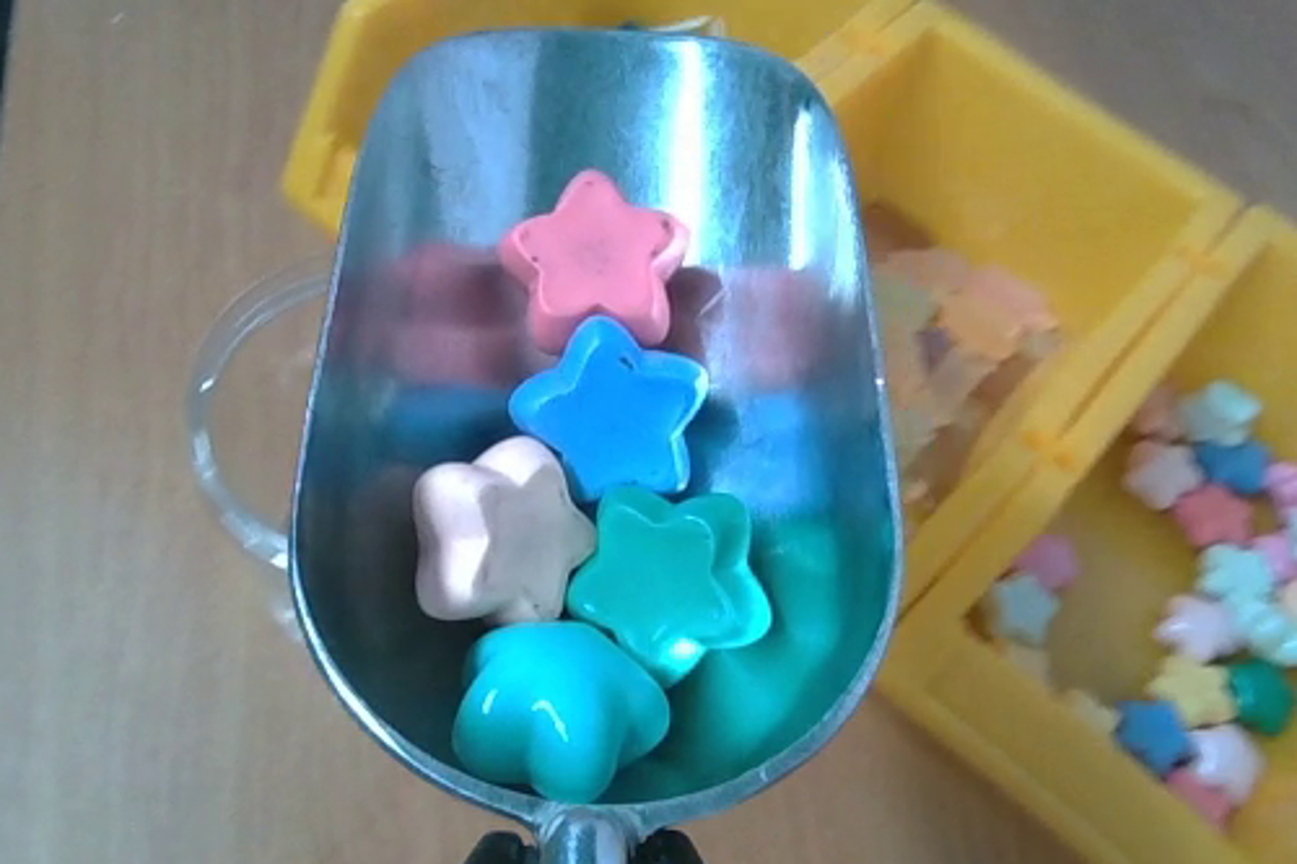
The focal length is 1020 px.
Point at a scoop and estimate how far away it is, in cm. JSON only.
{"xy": [712, 131], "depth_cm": 12.8}
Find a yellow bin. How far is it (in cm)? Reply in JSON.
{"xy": [1178, 286], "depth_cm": 28.5}
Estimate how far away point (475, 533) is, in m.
0.107
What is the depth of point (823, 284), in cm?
11.8
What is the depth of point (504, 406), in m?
0.128
